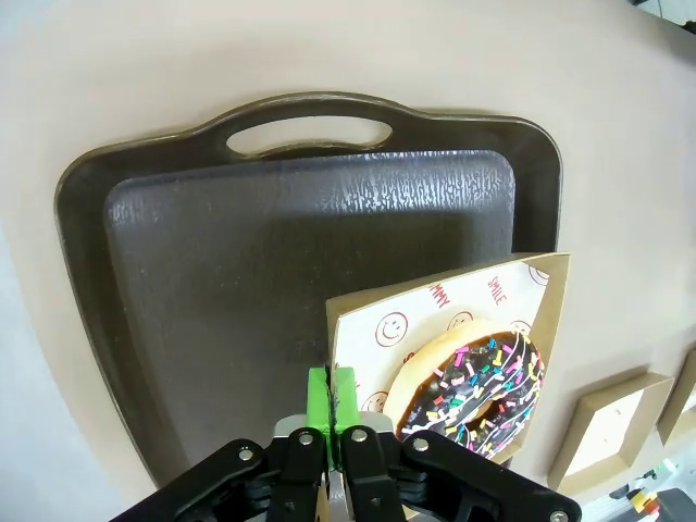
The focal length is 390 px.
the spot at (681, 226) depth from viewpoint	27.7 cm
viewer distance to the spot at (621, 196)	25.4 cm
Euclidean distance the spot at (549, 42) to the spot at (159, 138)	24.7 cm
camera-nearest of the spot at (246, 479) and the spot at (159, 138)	the spot at (246, 479)
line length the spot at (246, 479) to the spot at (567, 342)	29.7 cm
